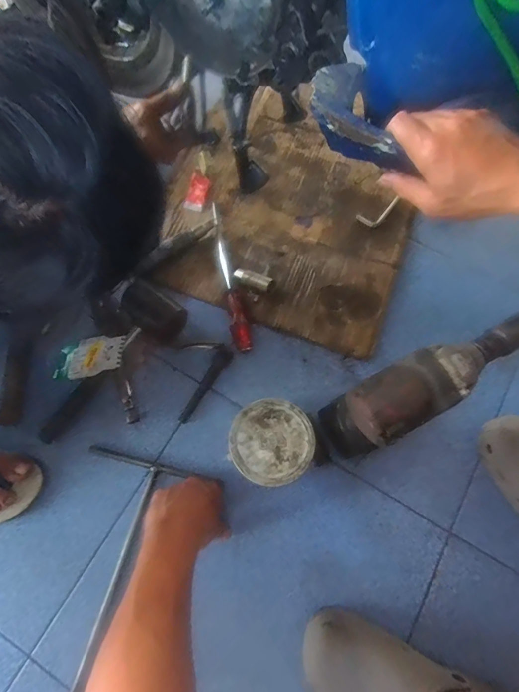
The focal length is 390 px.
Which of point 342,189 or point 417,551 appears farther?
point 342,189

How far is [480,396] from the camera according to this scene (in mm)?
584

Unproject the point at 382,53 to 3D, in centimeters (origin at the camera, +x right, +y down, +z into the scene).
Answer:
(11.6, -27.5, 36.2)

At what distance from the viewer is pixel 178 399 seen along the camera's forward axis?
1.912ft

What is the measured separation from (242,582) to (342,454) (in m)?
0.216

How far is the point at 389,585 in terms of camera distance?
1.668 ft

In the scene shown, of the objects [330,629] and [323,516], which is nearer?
[330,629]

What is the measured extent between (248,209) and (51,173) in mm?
490

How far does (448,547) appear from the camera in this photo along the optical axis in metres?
0.524

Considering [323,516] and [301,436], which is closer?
[301,436]

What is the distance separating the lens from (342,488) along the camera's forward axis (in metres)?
0.546

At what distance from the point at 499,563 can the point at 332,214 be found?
58.5 cm

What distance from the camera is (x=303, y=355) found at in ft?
1.980

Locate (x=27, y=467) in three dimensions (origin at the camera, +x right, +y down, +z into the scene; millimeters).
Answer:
(-322, 169, 535)

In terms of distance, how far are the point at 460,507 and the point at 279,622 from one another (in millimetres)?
292

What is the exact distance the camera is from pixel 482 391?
58.6 cm

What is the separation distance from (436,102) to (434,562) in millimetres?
554

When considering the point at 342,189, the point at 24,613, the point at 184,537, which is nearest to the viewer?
the point at 184,537

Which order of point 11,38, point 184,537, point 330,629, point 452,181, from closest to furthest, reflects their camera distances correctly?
point 11,38
point 452,181
point 184,537
point 330,629

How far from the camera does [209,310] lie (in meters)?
0.626

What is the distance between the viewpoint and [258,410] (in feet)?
1.584

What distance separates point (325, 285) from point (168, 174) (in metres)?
0.373

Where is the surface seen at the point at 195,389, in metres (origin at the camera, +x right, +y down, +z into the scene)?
(-0.099, 0.067, 0.590)
